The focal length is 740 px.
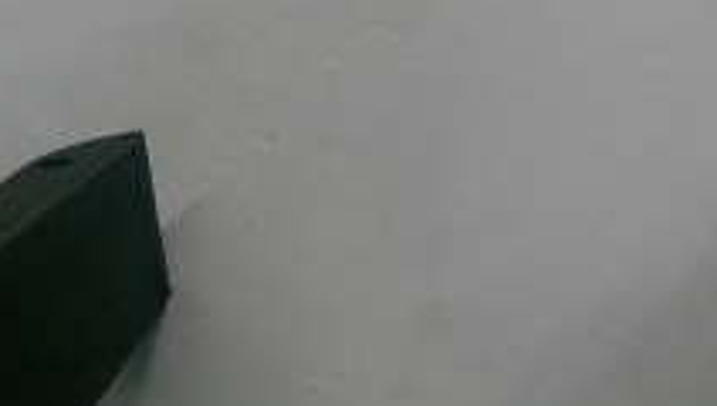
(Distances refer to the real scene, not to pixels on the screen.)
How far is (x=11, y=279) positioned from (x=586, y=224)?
0.069 meters

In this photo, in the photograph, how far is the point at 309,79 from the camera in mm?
113

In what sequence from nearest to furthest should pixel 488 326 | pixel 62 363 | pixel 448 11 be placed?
pixel 62 363
pixel 488 326
pixel 448 11

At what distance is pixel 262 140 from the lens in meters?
0.109

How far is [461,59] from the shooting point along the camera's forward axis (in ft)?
0.366

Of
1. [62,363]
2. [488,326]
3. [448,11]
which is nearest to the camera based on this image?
[62,363]

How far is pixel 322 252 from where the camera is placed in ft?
0.333

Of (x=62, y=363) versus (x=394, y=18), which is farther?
(x=394, y=18)

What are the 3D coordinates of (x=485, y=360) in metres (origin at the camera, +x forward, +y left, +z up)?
(0.093, -0.016, -0.020)

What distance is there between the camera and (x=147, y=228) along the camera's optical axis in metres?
0.088

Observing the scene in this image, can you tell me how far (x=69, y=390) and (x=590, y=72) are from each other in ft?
0.264

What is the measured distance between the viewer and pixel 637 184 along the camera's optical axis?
10.1cm

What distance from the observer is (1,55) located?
12.0 centimetres

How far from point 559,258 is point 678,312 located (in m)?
0.017

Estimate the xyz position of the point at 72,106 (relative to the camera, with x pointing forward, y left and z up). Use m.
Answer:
(0.115, 0.041, 0.014)

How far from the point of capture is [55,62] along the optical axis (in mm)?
118

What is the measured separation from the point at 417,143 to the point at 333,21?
0.025 metres

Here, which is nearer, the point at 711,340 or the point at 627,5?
the point at 711,340

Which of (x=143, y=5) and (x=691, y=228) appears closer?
(x=691, y=228)

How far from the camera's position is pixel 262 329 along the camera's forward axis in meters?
0.098

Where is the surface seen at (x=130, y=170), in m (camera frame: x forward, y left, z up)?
(0.085, 0.025, 0.004)

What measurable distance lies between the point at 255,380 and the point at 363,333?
0.048 ft

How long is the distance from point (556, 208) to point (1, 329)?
0.067 m
